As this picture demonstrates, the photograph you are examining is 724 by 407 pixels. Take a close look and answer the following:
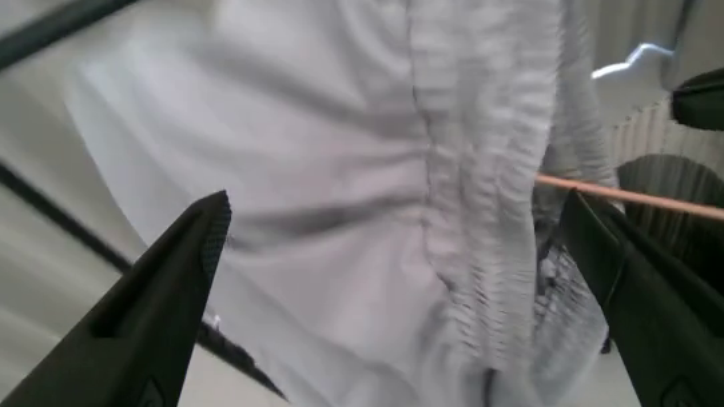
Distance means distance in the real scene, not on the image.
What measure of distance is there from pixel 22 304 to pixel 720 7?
2298 millimetres

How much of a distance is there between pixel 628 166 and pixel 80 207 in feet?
4.648

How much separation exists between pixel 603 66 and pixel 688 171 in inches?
30.54

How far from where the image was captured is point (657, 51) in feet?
5.549

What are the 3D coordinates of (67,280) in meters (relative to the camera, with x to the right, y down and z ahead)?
(-0.891, 0.235, 1.292)

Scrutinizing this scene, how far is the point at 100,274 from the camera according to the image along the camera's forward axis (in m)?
1.313

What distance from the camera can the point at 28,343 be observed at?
4.381 ft

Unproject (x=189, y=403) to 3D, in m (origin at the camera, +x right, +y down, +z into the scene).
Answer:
(-0.557, 0.647, 1.371)

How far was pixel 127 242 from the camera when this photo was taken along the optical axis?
49.30 inches

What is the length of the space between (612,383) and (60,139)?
4.893 ft

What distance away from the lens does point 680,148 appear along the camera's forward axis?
103.2 centimetres

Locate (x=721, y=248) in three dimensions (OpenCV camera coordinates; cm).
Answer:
(87.0, 11.0, 103.3)

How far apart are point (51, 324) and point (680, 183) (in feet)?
6.035

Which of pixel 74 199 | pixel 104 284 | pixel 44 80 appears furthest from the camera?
pixel 104 284

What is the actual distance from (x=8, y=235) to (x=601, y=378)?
5.197ft

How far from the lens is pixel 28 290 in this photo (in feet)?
4.082

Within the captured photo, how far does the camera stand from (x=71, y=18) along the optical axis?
1.264 ft

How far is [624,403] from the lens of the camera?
1.032 meters

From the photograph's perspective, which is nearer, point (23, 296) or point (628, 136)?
point (628, 136)

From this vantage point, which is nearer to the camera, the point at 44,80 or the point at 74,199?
the point at 44,80

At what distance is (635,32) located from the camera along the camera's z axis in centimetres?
163.5

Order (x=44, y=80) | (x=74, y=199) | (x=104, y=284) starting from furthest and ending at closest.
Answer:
(x=104, y=284), (x=74, y=199), (x=44, y=80)
